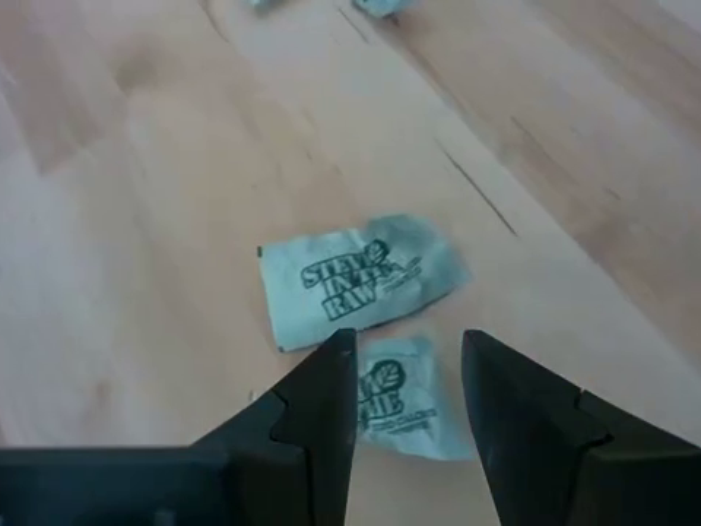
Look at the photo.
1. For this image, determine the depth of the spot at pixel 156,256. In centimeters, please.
approximately 16.0 cm
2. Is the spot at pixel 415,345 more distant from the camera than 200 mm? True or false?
false
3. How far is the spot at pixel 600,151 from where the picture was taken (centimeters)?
approximately 13.6 cm
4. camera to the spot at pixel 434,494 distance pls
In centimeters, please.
approximately 11.9 cm
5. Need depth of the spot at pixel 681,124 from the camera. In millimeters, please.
approximately 133 mm
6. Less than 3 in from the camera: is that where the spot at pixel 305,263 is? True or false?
false
